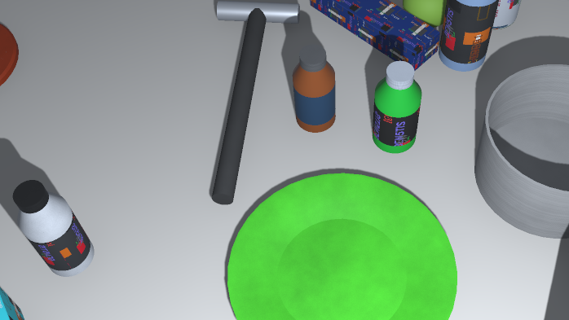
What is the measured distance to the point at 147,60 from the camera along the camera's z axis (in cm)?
96.4

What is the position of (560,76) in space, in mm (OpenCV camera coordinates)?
(309, -94, 803)

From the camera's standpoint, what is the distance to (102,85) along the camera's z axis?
94.4 cm

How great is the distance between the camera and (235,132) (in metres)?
0.856

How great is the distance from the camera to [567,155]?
0.833m

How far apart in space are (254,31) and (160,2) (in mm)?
167

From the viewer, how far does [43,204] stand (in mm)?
701

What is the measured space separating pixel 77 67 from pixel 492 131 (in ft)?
1.772

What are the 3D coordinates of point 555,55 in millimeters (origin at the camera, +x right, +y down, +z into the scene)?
(350, -135, 923)

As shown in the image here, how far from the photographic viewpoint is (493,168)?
756 millimetres

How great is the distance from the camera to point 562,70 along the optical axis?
795mm

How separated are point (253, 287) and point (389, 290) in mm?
142

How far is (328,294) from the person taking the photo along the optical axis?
29.77 inches

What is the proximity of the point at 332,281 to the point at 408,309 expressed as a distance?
84 mm
